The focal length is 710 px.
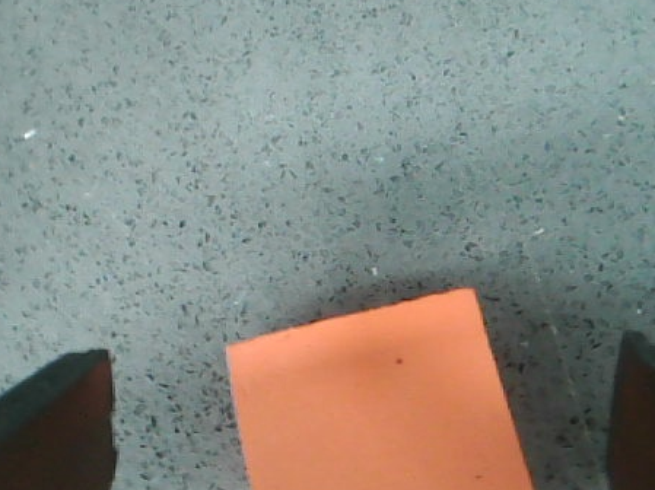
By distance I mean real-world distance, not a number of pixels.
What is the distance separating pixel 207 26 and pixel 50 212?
0.281ft

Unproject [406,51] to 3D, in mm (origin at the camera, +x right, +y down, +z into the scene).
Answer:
(28, -69, 253)

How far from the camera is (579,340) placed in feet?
0.72

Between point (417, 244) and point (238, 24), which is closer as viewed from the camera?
point (417, 244)

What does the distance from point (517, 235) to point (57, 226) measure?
15.1 cm

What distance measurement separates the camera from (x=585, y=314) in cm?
22.2

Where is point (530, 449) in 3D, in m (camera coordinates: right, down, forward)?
(0.060, 0.061, 0.212)

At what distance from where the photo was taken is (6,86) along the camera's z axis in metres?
0.26

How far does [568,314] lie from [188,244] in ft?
0.41

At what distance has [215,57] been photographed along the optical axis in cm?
25.7

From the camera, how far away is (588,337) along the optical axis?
0.22 meters

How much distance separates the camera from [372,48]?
0.835ft

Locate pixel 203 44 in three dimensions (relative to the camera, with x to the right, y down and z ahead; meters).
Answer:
(-0.045, -0.072, 0.259)

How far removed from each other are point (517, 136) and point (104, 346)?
0.497 ft

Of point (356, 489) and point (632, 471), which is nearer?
point (632, 471)

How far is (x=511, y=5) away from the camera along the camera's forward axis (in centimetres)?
25.7

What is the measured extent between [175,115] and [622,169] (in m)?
0.15

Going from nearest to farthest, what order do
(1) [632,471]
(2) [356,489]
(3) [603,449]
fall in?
(1) [632,471]
(2) [356,489]
(3) [603,449]

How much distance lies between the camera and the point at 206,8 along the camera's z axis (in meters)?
0.26

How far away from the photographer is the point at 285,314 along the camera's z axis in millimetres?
228

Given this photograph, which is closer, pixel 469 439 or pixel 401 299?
pixel 469 439

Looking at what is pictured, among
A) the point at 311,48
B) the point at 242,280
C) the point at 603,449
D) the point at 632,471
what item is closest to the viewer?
the point at 632,471

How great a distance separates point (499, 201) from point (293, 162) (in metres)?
0.07
